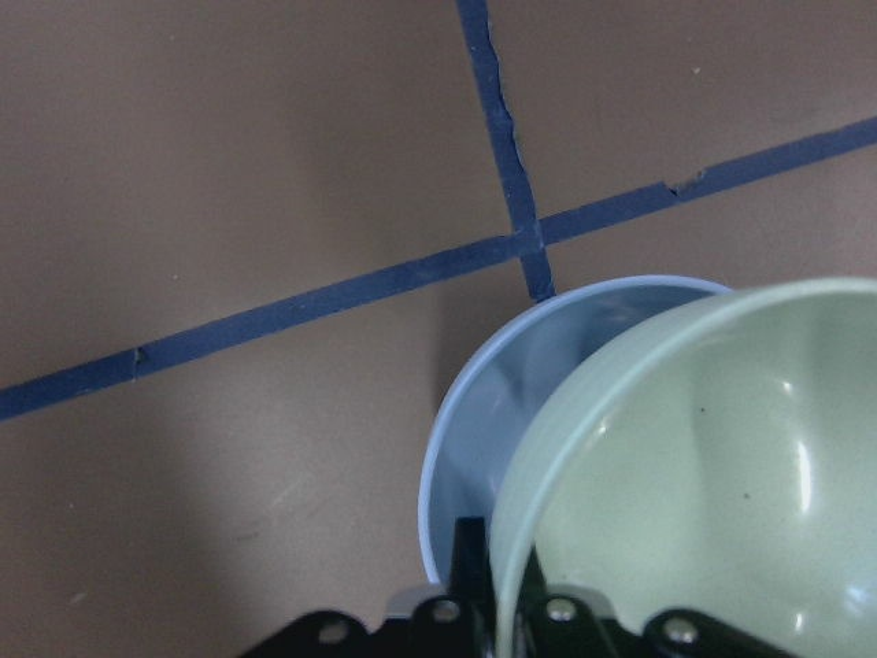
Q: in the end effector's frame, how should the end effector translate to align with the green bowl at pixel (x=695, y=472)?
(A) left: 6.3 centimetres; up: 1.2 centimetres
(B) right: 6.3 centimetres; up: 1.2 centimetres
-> B
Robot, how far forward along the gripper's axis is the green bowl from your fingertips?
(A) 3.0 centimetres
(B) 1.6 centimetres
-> A
